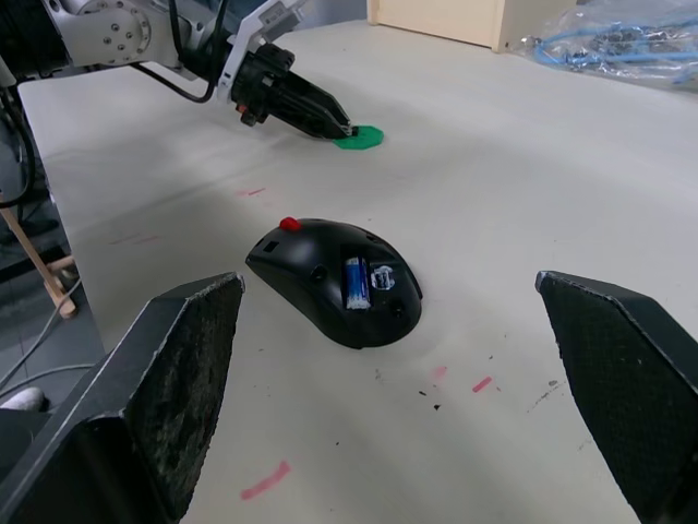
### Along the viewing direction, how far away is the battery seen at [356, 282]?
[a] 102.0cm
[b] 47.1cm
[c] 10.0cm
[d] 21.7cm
[d] 21.7cm

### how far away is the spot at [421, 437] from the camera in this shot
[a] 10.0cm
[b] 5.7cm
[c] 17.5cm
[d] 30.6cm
[c] 17.5cm

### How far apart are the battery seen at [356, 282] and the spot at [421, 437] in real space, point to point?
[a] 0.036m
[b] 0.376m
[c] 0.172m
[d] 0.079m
[d] 0.079m

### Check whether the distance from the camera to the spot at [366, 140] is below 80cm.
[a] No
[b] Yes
[b] Yes

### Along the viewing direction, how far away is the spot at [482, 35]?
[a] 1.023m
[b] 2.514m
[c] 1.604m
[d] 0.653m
[d] 0.653m

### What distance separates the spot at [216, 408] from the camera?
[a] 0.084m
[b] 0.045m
[a] 0.084m

